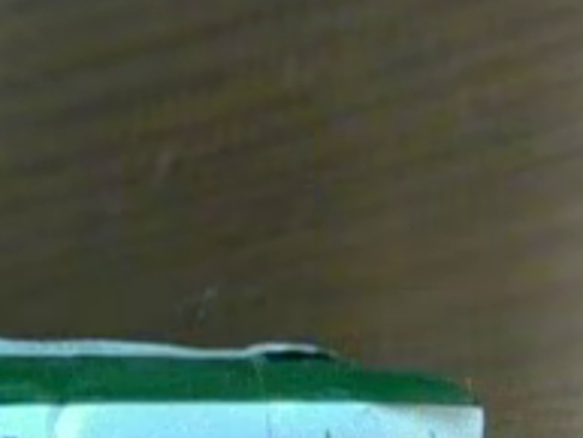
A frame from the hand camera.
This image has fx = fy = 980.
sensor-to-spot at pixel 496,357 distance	11cm
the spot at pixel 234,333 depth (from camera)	11cm
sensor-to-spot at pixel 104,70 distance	10cm
